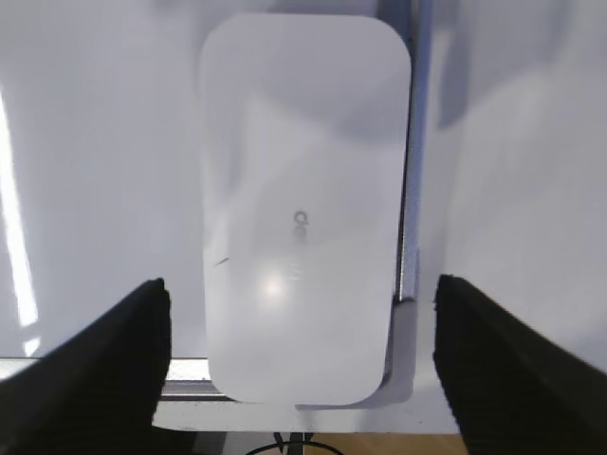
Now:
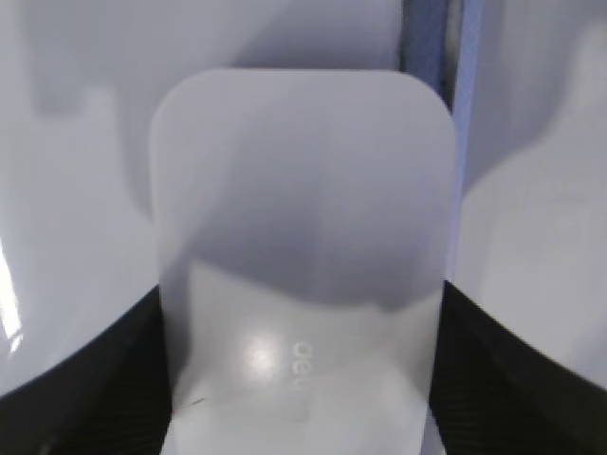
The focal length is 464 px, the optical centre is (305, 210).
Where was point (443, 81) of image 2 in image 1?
[410, 38]
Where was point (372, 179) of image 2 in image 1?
[351, 91]
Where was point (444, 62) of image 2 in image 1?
[411, 26]
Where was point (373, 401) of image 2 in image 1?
[352, 267]
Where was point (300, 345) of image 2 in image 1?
[298, 216]
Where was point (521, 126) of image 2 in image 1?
[475, 82]
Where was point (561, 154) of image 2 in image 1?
[508, 106]
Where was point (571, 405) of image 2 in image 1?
on the gripper
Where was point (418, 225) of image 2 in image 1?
[384, 126]
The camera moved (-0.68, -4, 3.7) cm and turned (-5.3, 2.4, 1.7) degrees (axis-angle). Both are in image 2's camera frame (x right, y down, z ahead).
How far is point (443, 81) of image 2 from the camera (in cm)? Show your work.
In image 1: (410, 38)
Lens distortion: small
With the camera's turn undone = (410, 38) rotated by (5.3, -2.4, -1.7) degrees = (388, -14)
Disparity in y = -14 − 81 = -95 px
Pixels from centre = -14 − 210 = -224 px
Depth = (focal length × move down − pixels from centre × move ahead) / disparity = (464 × (-4) − (-224) × 3.7) / (-95) = (-1856 − (-828.8)) / (-95) = -1027.2 / (-95) = 10.8 cm
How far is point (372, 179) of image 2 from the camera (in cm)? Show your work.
In image 1: (351, 91)
Lens distortion: small
With the camera's turn undone = (351, 91) rotated by (5.3, -2.4, -1.7) degrees = (328, 43)
Disparity in y = 43 − 179 = -136 px
Pixels from centre = 43 − 210 = -167 px
Depth = (focal length × move down − pixels from centre × move ahead) / disparity = (464 × (-4) − (-167) × 3.7) / (-136) = (-1856 − (-617.9)) / (-136) = -1238.1 / (-136) = 9.1 cm
